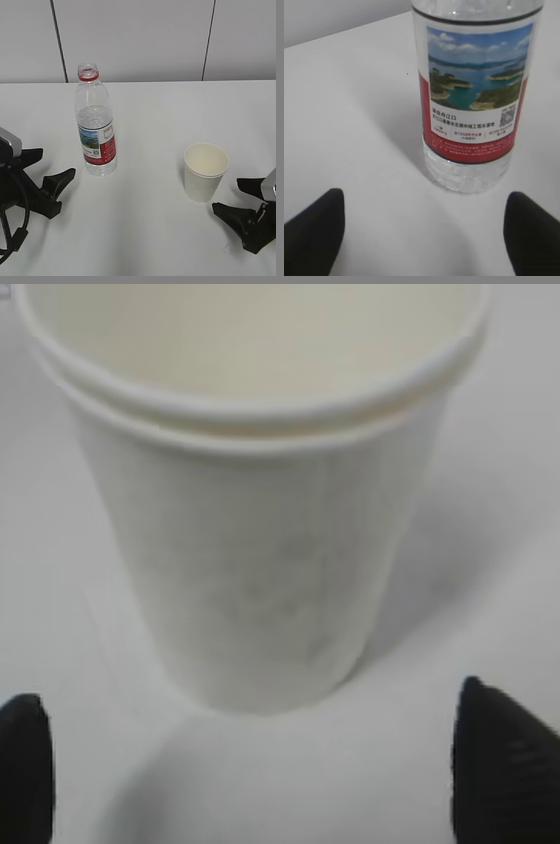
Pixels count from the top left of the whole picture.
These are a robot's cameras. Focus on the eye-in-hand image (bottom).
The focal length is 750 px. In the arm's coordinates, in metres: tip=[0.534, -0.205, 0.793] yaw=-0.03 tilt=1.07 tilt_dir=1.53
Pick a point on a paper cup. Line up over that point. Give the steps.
Paper cup: at (260, 531)
Spot straight below the gripper: (246, 826)
Error right in the image ≈ 0.000 m
Error up in the image ≈ 0.026 m
Image right, in the arm's axes = (cos(yaw), sin(yaw)) = (cos(-0.03), sin(-0.03)) = (1.000, -0.030)
Image up, in the arm's axes = (-sin(yaw), cos(yaw)) = (0.030, 1.000)
Move = error right * image right + error up * image up = 0.000 * (1.000, -0.030) + 0.026 * (0.030, 1.000) = (0.001, 0.026) m
New position = tip + move = (0.534, -0.205) + (0.001, 0.026) = (0.535, -0.179) m
Length of the move = sqrt(0.001^2 + 0.026^2) = 0.026 m
Lined up already (within 0.02 m)? 0.026 >= 0.02, so no
